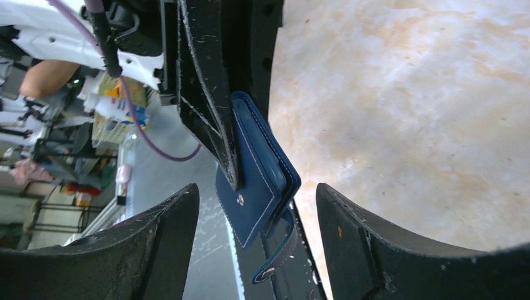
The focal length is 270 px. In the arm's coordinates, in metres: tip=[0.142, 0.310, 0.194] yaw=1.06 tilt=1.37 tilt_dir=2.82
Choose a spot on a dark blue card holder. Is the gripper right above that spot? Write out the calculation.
Dark blue card holder: at (254, 205)
Spot straight below the gripper: (265, 191)
Offset right in the image ~ -0.019 m
Offset up in the image ~ -0.004 m
Image right, in the arm's axes = (cos(yaw), sin(yaw)) = (cos(1.06), sin(1.06)) = (0.489, 0.872)
Image up, in the arm's axes = (-sin(yaw), cos(yaw)) = (-0.872, 0.489)
Move = offset right * image right + offset up * image up = -0.019 * (0.489, 0.872) + (-0.004) * (-0.872, 0.489) = (-0.006, -0.019) m
Goal = tip + move = (0.142, 0.310) + (-0.006, -0.019) = (0.136, 0.291) m
Distance to move = sqrt((-0.006)**2 + (-0.019)**2) = 0.01992 m
Lined up (within 0.02 m)? 0.01992 < 0.02, so yes
